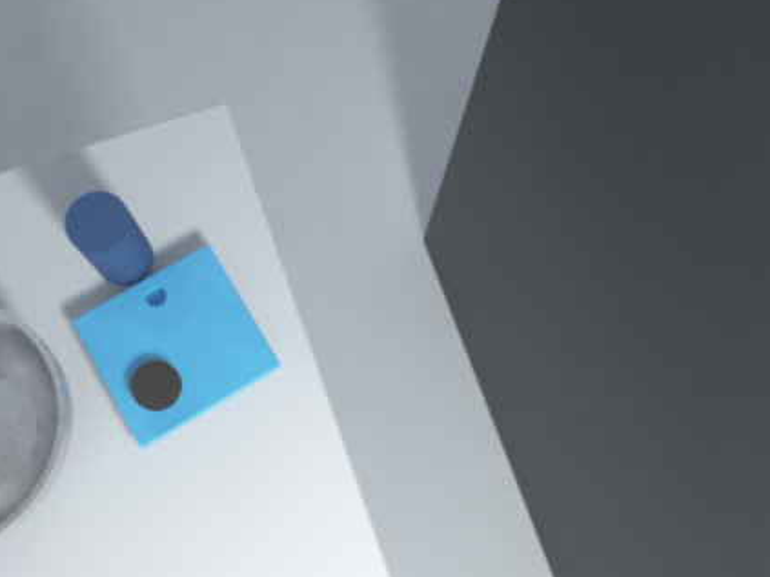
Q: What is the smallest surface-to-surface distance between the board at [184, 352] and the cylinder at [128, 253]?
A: 5 millimetres
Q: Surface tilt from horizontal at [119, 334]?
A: 0 degrees
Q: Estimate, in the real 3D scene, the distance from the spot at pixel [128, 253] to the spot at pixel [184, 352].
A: 88 millimetres
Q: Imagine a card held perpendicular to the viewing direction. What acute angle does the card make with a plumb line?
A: 75 degrees
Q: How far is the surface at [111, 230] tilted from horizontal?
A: 0 degrees
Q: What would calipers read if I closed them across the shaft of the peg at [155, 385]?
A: 38 millimetres
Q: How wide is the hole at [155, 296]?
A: 17 millimetres
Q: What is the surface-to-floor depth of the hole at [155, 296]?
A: 9 millimetres
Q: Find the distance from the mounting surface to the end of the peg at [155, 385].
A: 6 millimetres
